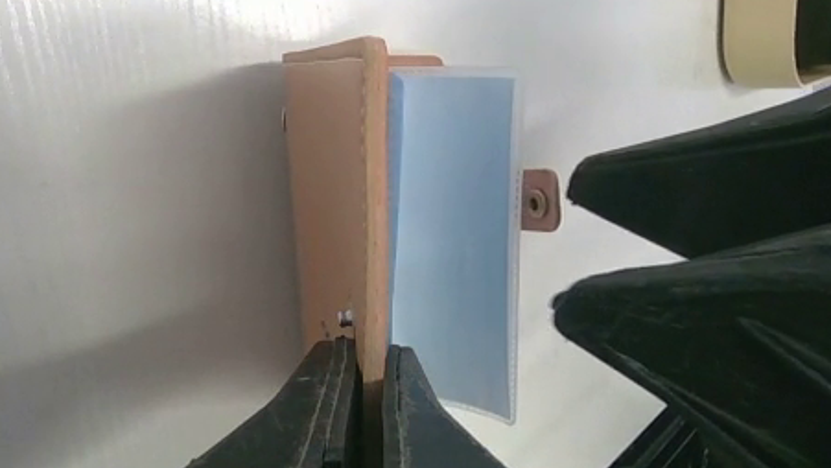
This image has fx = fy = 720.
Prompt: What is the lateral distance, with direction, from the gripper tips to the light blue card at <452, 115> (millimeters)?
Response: right by 18

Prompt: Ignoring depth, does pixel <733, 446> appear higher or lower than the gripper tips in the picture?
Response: lower

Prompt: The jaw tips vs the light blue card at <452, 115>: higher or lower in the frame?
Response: lower

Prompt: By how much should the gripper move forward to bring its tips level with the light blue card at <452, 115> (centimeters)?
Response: 4.7

